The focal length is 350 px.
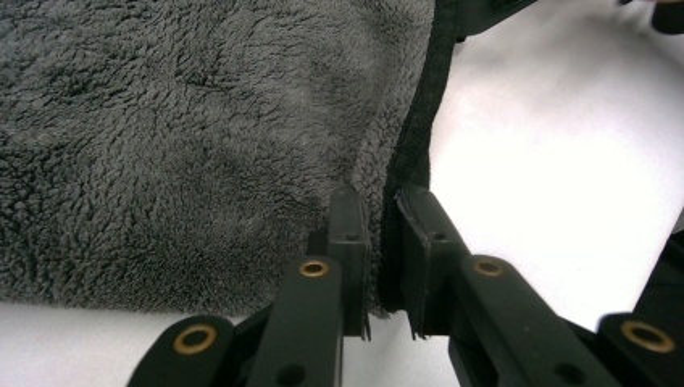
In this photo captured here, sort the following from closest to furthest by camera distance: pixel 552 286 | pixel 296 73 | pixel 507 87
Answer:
pixel 296 73
pixel 552 286
pixel 507 87

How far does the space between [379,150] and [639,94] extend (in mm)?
170

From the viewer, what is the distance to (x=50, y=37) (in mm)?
96

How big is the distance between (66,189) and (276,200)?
0.173ft

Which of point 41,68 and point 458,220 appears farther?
point 458,220

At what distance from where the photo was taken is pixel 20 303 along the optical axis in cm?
8.6

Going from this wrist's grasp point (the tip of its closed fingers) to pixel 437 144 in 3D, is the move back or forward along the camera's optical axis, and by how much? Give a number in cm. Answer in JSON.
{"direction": "forward", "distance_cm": 3.4}

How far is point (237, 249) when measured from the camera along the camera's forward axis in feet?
0.31

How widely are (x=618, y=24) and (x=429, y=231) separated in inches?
8.53

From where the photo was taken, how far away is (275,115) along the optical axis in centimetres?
10.2

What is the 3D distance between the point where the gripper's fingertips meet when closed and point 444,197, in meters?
0.04

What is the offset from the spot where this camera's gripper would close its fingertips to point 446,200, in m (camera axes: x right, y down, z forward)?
(0.031, -0.005, 0.025)

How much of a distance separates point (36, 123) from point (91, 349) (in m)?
0.06

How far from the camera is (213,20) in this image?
109 millimetres

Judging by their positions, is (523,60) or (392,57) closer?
(392,57)

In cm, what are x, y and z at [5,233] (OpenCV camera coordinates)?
(-8.3, 1.0, 8.5)

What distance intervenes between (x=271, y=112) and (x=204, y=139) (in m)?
0.02

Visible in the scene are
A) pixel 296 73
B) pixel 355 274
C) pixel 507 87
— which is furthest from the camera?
pixel 507 87

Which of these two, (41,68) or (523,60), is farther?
(523,60)

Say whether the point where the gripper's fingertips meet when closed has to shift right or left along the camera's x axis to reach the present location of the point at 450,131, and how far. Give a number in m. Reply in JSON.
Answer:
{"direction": "right", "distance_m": 0.037}

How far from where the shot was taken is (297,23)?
116 mm

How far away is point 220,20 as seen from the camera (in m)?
0.11

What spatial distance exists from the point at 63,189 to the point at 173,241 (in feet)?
0.10

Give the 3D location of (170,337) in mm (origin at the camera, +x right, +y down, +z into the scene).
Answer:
(-27, 23, 55)

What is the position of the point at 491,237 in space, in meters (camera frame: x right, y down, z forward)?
(0.058, 0.017, 0.136)

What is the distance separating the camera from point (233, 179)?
0.316 feet

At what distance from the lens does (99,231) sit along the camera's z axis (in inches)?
3.47
